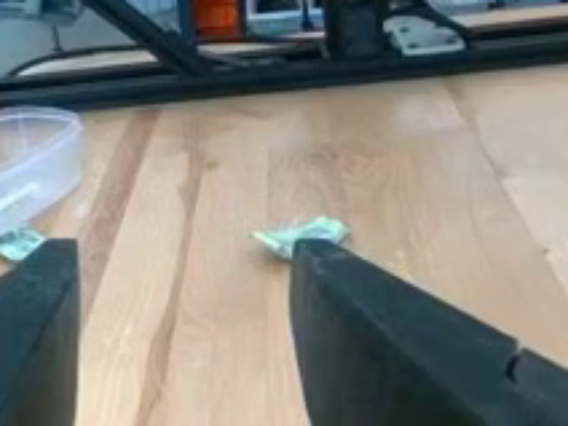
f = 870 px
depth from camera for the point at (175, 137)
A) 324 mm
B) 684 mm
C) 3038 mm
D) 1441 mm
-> B) 684 mm
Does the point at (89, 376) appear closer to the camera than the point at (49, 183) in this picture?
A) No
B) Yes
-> B) Yes
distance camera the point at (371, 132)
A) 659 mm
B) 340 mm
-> A) 659 mm
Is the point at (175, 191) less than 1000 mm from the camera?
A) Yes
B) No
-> A) Yes
